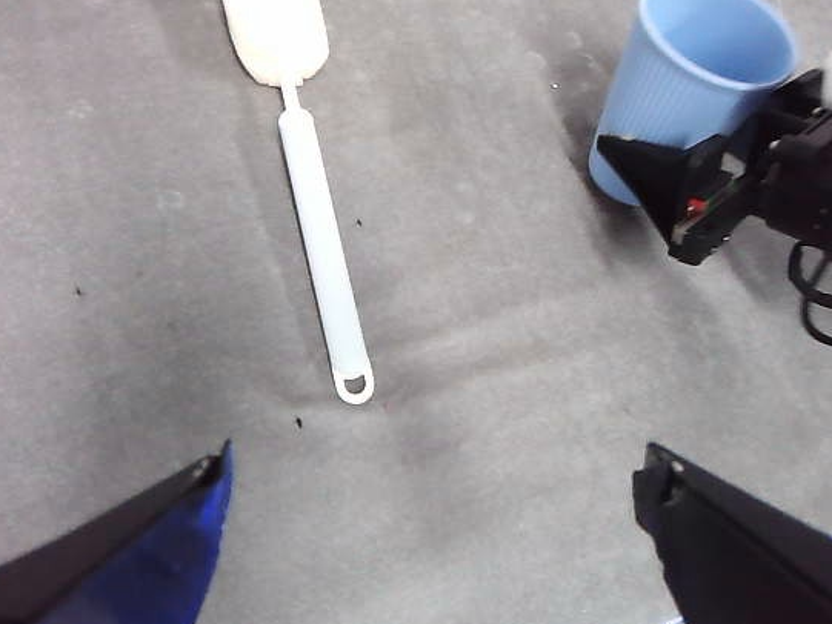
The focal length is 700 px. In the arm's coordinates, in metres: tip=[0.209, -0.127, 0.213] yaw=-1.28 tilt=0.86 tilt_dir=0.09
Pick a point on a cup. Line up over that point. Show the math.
Cup: pixel (689, 74)
Going straight down, the gripper lands at: (335, 599)
Gap right in the image ≈ 0.146 m
Gap up in the image ≈ 0.229 m
Image right, in the arm's axes = (cos(yaw), sin(yaw)) = (cos(-1.28), sin(-1.28)) = (0.287, -0.958)
Image up, in the arm's axes = (-sin(yaw), cos(yaw)) = (0.958, 0.287)
Move = gap right × image right + gap up × image up = 0.146 × (0.287, -0.958) + 0.229 × (0.958, 0.287) = (0.261, -0.074) m
New position = tip + move = (0.209, -0.127) + (0.261, -0.074) = (0.470, -0.201) m
Length of the move = √(0.261² + (-0.074)²) = 0.271 m
Lined up before moving (within 0.02 m)? 0.271 ≥ 0.02, so no
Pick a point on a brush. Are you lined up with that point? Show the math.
Brush: pixel (319, 234)
Going straight down, the gripper lands at: (335, 599)
Gap right in the image ≈ -0.022 m
Gap up in the image ≈ 0.175 m
Image right, in the arm's axes = (cos(yaw), sin(yaw)) = (cos(-1.28), sin(-1.28)) = (0.287, -0.958)
Image up, in the arm's axes = (-sin(yaw), cos(yaw)) = (0.958, 0.287)
Move = gap right × image right + gap up × image up = -0.022 × (0.287, -0.958) + 0.175 × (0.958, 0.287) = (0.161, 0.071) m
New position = tip + move = (0.209, -0.127) + (0.161, 0.071) = (0.370, -0.056) m
Length of the move = √(0.161² + 0.071²) = 0.176 m
Lined up (within 0.02 m)? 0.176 ≥ 0.02, so no
